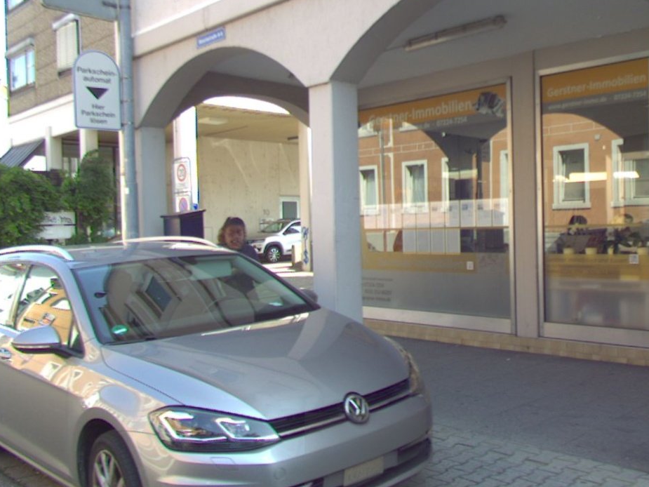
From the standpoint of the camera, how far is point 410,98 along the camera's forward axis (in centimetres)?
908

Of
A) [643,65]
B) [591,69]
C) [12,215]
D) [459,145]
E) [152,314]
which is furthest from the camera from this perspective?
[12,215]

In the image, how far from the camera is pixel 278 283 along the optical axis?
4.86 meters

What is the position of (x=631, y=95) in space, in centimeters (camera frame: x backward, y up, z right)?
(-677, 147, 312)

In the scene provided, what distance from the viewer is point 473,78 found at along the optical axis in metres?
8.27

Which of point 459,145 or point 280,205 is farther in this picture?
point 280,205

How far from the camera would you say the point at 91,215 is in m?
22.9

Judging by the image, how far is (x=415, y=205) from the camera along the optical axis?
9.11m

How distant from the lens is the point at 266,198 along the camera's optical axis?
27289 mm

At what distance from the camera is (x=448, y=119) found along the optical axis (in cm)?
861

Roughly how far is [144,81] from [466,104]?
147 inches

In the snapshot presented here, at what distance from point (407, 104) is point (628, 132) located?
3.25m

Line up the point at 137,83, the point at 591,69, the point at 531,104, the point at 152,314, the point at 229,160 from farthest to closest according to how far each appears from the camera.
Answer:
the point at 229,160 → the point at 137,83 → the point at 531,104 → the point at 591,69 → the point at 152,314

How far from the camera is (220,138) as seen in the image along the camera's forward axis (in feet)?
83.3

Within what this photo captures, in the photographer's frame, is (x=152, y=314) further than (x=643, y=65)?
No

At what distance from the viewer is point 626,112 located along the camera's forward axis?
841 centimetres

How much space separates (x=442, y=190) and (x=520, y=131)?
72.9 inches

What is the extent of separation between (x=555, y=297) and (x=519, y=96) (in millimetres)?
2261

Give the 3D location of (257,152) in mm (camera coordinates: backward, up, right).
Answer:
(-26996, 3351, -2455)

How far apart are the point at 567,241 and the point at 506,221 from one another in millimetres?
777

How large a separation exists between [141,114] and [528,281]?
186 inches

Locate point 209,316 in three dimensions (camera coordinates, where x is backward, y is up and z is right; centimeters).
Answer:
(-547, -54, -85)

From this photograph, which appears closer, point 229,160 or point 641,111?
point 641,111
